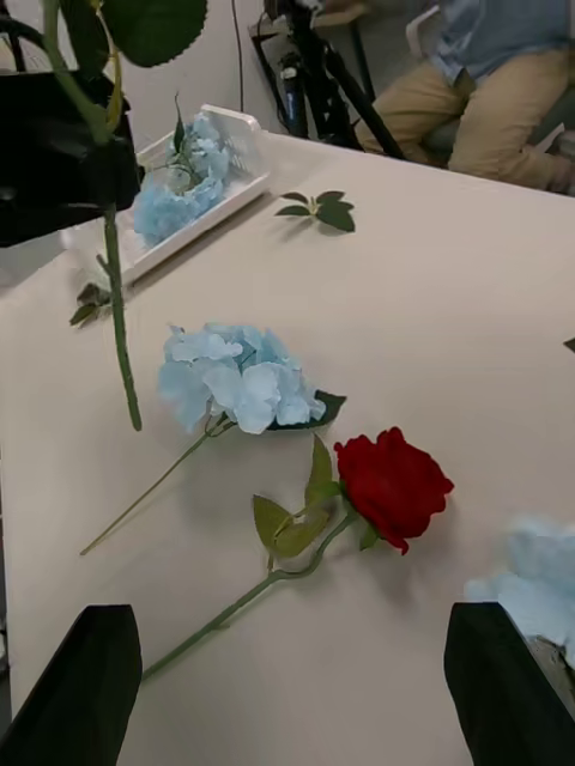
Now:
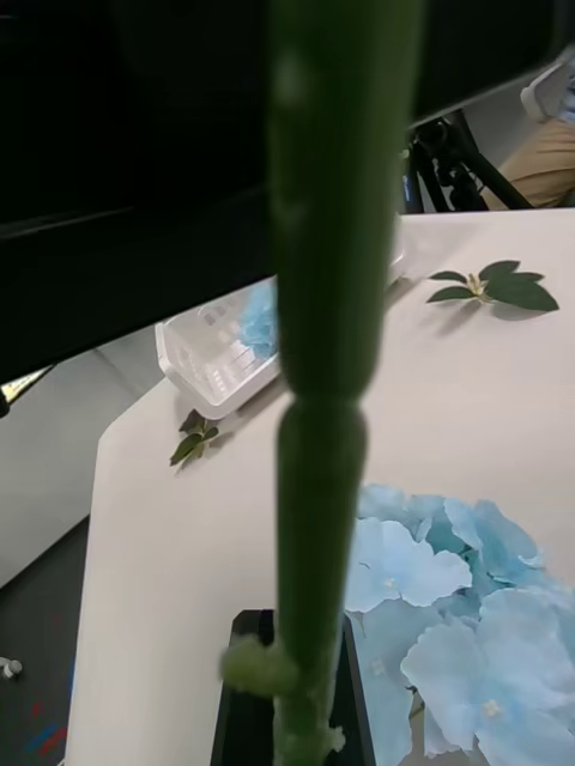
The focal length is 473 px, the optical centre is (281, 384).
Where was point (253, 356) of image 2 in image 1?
[143, 242]
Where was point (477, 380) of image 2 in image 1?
[296, 273]
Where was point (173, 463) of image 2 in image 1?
[72, 324]
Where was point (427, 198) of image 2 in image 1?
[311, 121]
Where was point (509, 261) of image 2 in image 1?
[337, 192]
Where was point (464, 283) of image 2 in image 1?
[305, 203]
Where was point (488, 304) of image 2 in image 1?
[316, 222]
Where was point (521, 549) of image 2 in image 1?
[281, 354]
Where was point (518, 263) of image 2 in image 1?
[342, 194]
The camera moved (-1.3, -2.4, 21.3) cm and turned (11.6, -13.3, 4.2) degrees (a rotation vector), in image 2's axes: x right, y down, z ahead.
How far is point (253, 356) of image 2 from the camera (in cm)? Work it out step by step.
Match in image 1: (143, 242)
Lens distortion: small
Corrected for the turn = (143, 242) rotated by (-11.6, 13.3, -4.2) degrees = (254, 351)
Shift in y = 351 − 356 = -5 px, too small to triangulate
Depth by eye ≈ 76.5 cm
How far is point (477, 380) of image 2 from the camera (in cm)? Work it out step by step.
Match in image 1: (296, 273)
Lens distortion: small
Corrected for the turn = (296, 273) rotated by (-11.6, 13.3, -4.2) degrees = (402, 364)
Shift in x = 402 − 477 = -75 px
Pixels from centre = 402 − 281 = 121 px
Depth = (focal length × move right − pixels from centre × move ahead) ÷ shift = (473 × (-1.3) − 121 × 21.3) ÷ (-75) = (-614.9 − 2577.3) ÷ (-75) = -3192.2 ÷ (-75) = 42.6 cm
